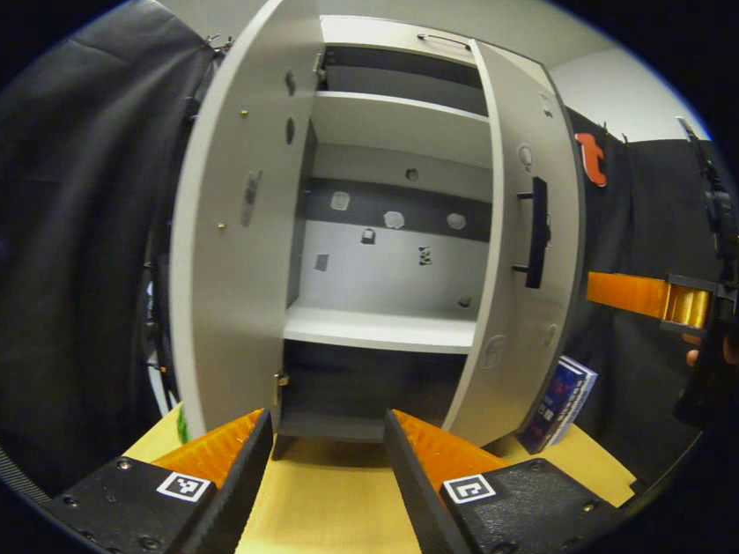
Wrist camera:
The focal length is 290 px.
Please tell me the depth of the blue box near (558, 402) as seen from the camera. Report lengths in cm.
41.6 centimeters.

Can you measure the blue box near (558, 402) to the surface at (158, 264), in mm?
They're about 987 millimeters apart.

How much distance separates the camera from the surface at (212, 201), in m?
About 0.133 meters from the camera.

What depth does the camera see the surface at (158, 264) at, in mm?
571 millimeters.

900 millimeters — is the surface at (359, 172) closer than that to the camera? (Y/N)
Y

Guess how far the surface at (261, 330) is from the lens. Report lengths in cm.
The surface at (261, 330) sits about 26.3 centimeters away.

